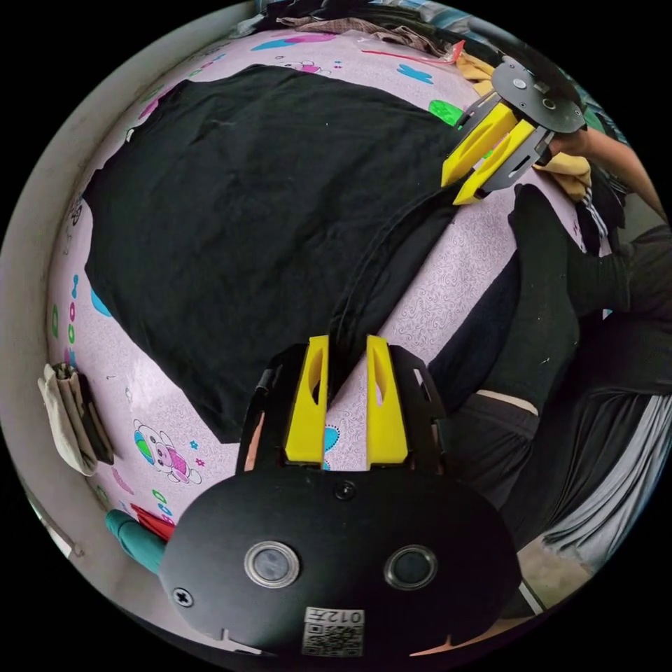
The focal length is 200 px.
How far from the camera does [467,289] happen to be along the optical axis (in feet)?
0.646

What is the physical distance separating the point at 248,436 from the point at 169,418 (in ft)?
0.804

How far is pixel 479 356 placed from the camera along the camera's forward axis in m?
0.190

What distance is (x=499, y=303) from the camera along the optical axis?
0.190 m

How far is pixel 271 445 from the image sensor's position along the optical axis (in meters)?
0.063

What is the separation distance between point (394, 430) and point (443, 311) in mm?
172

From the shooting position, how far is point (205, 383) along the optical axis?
0.188m

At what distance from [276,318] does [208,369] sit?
98 millimetres

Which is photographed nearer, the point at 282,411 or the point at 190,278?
the point at 282,411

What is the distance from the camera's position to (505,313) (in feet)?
0.621

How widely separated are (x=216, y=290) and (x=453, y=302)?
254 millimetres

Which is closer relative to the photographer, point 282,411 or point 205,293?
point 282,411

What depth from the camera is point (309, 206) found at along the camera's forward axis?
0.169m

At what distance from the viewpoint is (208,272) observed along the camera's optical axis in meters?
0.172

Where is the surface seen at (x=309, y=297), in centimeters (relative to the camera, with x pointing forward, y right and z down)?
(18.4, -2.9, -4.2)

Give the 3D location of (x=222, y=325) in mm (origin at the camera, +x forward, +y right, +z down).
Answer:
(182, -120, -17)

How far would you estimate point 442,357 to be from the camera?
0.642ft

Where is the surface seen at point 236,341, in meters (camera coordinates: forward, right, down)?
(0.186, -0.106, 0.000)

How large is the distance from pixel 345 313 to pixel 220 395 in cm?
16.3

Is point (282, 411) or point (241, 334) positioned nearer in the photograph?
point (282, 411)

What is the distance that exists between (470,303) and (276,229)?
22.6cm
